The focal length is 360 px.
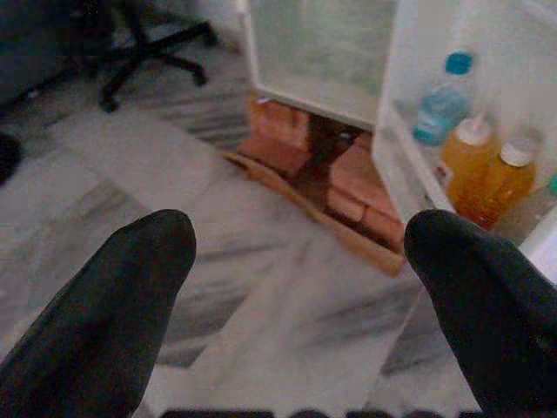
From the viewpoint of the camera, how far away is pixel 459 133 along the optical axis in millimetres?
430

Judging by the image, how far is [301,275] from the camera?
82.7cm

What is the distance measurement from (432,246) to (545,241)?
233mm

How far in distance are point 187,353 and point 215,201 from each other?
401 mm

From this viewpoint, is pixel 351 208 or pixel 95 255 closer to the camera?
pixel 95 255

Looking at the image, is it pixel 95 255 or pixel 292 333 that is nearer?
pixel 95 255

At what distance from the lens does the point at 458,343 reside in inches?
3.11

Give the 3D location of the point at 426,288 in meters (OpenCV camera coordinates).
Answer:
(0.040, 0.021, 0.096)

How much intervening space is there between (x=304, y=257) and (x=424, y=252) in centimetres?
76.7

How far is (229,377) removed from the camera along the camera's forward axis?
2.315ft

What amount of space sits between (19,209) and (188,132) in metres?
0.54

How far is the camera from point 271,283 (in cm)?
82.1

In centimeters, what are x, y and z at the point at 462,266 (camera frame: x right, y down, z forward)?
(4.0, 1.2, 7.7)

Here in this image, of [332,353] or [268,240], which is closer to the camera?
[332,353]

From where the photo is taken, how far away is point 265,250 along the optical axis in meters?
0.88

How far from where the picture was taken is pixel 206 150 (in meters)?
1.11

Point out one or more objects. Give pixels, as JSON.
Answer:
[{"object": "blue-capped clear bottle", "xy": [442, 100]}]

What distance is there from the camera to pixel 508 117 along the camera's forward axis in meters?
0.41
